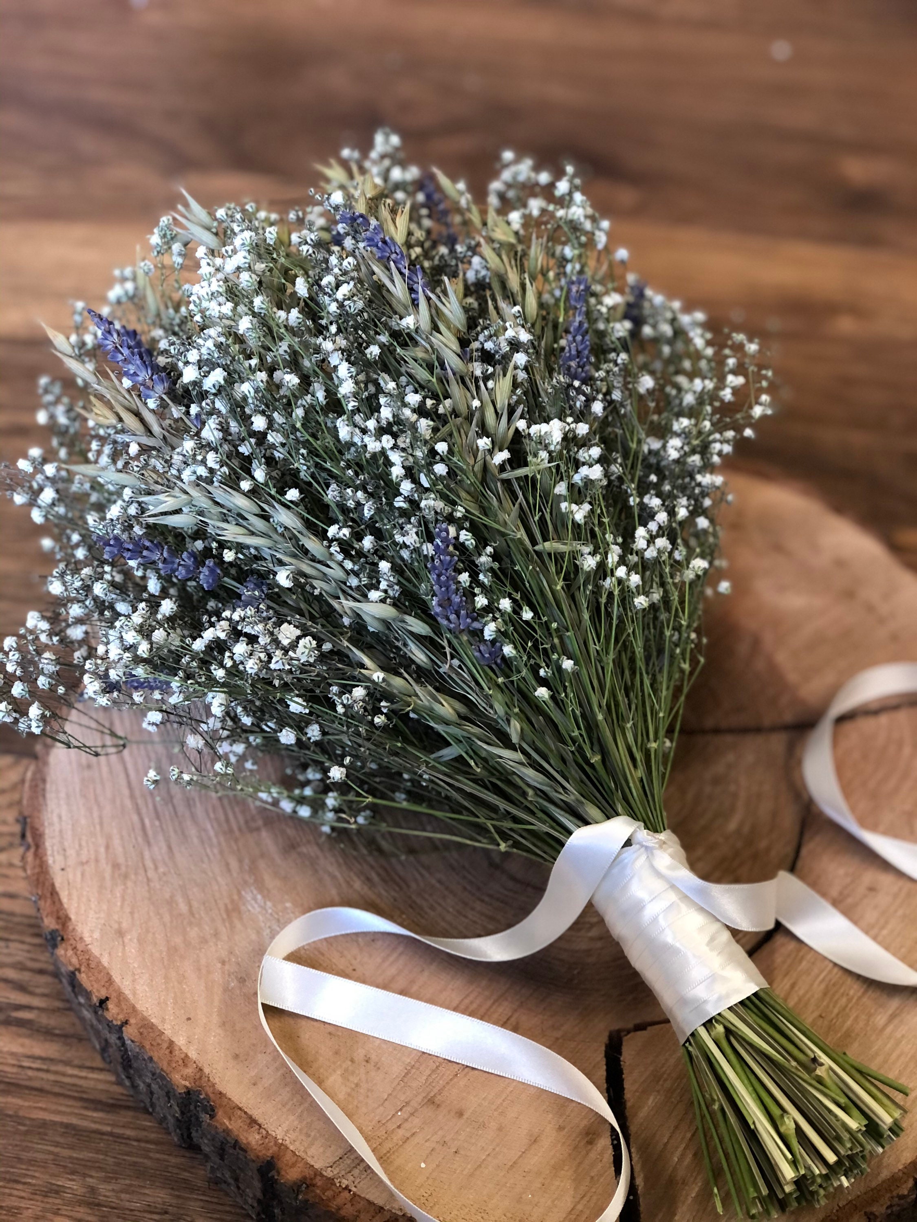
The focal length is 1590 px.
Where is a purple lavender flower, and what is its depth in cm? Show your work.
Location: (456, 599)
Edge pixels: (433, 533), (486, 665)
Size in the image = sqrt((486 - 433)^2 + (665 - 533)^2) = 142 px
Real size: about 4.5 cm
Depth = focal length * real size / size in the image = 1590 * 4.5 / 142 = 50.4 cm
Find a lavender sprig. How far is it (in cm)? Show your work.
Location: (162, 559)
Edge pixels: (94, 539), (250, 579)
Size in the image = sqrt((250 - 94)^2 + (579 - 539)^2) = 161 px
Real size: about 5.3 cm
Depth = focal length * real size / size in the image = 1590 * 5.3 / 161 = 52.3 cm
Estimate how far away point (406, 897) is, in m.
0.577
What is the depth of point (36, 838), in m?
0.578
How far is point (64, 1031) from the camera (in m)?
0.590
